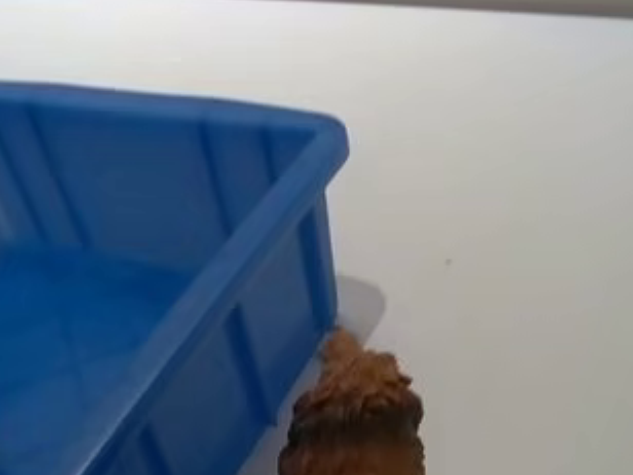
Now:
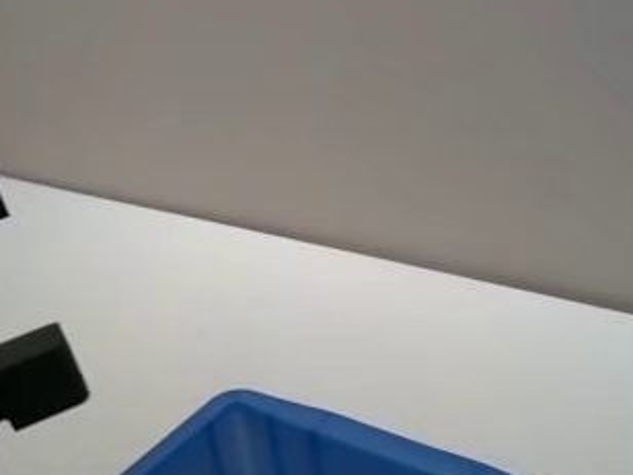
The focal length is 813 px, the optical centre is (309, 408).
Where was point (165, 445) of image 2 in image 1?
out of view
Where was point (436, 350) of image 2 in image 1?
[206, 66]
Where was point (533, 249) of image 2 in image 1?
out of view
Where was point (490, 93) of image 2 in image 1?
out of view
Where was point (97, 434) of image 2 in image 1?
out of view
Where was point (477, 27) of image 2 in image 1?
out of view
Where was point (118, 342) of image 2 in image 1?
out of view
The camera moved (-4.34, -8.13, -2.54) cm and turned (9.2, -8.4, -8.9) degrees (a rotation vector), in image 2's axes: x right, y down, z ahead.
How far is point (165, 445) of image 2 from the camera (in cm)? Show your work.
Match in image 1: out of view, so can't triangulate
Depth by eye ≈ 34.2 cm
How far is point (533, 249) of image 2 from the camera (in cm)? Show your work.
Match in image 1: out of view, so can't triangulate
Depth by eye ≈ 52.3 cm
